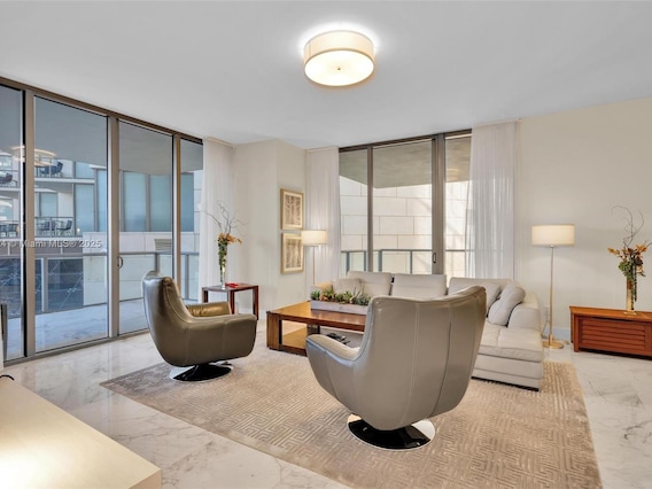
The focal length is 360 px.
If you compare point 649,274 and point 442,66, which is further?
point 649,274

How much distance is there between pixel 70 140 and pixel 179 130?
1399 millimetres

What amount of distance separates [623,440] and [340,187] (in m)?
4.88

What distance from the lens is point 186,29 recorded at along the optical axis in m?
2.71

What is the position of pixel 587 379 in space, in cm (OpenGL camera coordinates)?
(236, -122, -326)

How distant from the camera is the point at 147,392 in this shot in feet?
9.59

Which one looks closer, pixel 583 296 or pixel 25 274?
pixel 25 274

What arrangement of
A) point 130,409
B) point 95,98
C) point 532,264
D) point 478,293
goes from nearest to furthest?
point 478,293
point 130,409
point 95,98
point 532,264

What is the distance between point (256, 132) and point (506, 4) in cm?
363

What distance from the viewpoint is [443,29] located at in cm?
275

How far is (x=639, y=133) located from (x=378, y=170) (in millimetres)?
3382

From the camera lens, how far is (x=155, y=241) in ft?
16.6

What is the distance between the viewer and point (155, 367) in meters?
3.48

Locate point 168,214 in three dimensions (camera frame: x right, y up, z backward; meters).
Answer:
(-2.32, 0.45, -5.20)

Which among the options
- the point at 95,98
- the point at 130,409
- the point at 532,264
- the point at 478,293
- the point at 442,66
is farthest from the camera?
the point at 532,264

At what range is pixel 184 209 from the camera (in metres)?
5.40

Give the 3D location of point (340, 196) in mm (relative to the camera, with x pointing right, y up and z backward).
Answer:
(251, 839, -6281)

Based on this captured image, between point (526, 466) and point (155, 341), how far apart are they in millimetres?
2815

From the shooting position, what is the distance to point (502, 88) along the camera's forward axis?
3834mm

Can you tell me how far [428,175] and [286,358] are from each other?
3641mm

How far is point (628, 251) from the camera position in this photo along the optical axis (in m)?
4.04

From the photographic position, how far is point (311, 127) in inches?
203

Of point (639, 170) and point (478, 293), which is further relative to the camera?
point (639, 170)
